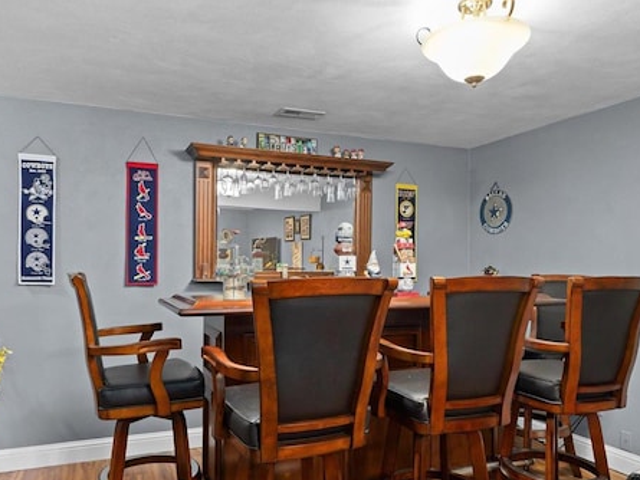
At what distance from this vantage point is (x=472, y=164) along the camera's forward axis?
16.1 ft

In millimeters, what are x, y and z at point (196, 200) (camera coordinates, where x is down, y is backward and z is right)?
(-288, -3861, -911)

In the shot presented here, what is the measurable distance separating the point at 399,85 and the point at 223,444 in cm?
225

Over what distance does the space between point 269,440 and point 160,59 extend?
2.09 m

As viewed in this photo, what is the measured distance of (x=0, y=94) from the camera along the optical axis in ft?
11.0

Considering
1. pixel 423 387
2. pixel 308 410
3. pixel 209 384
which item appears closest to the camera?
pixel 308 410

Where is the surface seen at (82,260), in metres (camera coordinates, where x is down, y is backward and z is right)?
(0.14, -3.55, -1.62)

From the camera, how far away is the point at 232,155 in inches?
153

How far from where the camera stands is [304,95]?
11.3 ft

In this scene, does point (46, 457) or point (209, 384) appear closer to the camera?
point (209, 384)

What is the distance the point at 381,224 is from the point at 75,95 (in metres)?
2.53

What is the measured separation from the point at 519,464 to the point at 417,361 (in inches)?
70.7

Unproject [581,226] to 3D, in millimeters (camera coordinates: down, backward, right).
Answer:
(-94, -3859, 1879)

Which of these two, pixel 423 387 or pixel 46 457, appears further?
pixel 46 457

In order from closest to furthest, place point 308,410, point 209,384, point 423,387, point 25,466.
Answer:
point 308,410 → point 423,387 → point 209,384 → point 25,466

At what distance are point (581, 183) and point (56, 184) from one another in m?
3.66

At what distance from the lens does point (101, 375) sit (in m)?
2.14

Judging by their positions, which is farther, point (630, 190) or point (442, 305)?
point (630, 190)

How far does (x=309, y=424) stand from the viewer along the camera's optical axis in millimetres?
1700

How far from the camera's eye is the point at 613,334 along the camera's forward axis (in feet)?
7.62

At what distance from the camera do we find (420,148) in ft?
15.6

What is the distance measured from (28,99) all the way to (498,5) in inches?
115

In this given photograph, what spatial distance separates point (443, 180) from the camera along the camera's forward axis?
15.8ft
